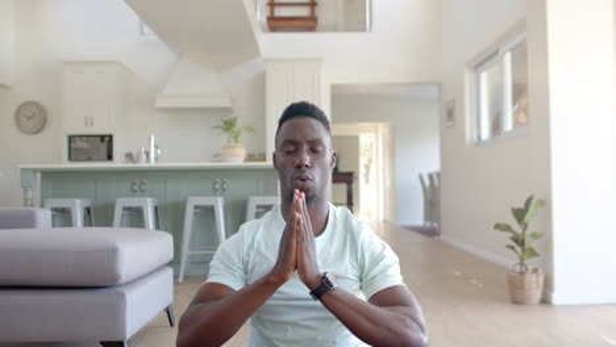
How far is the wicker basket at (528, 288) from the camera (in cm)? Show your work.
Edge pixels: (531, 268), (531, 305)
Actual size ≈ 22.5 cm
Size in pixels = 305 - 268 = 37 px
Focal length ≈ 480 px
Depth = focal length × actual size / size in pixels = 480 × 22.5 / 37 = 291.9 cm
